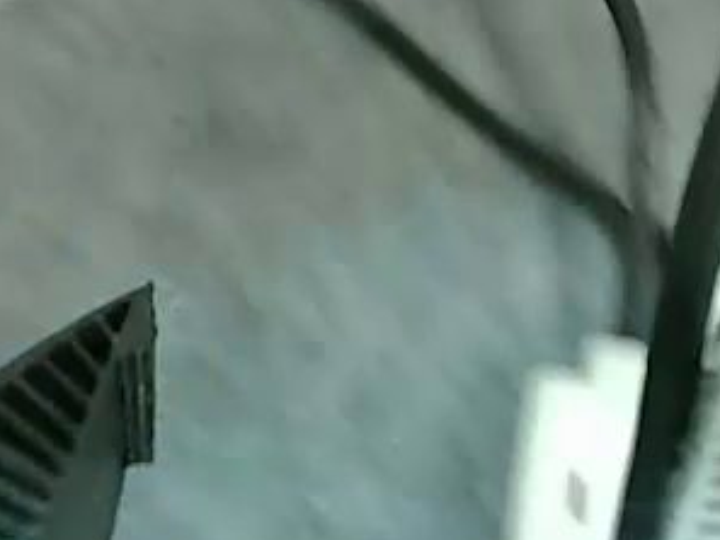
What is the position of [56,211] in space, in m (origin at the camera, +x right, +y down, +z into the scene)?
(-0.066, -0.012, 0.234)

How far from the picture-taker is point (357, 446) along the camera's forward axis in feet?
0.683

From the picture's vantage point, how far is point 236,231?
0.739ft

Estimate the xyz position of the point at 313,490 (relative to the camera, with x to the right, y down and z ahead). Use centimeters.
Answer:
(-0.9, 4.0, 20.7)

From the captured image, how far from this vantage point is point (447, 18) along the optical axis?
230 mm

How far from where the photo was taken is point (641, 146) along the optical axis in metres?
0.214

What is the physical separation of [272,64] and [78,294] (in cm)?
6.5

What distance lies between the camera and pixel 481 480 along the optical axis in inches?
7.99

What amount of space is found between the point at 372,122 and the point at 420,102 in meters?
0.011

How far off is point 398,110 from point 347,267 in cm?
3.5

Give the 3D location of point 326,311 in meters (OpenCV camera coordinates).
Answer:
(-0.007, 0.008, 0.217)

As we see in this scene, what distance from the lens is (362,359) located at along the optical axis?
8.39 inches

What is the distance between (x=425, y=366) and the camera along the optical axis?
8.29 inches

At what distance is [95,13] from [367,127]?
0.073 metres

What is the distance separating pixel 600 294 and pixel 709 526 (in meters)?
0.119

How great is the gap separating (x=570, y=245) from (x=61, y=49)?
0.123m

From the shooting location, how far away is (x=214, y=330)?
21.9 cm

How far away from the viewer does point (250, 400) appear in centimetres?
21.4
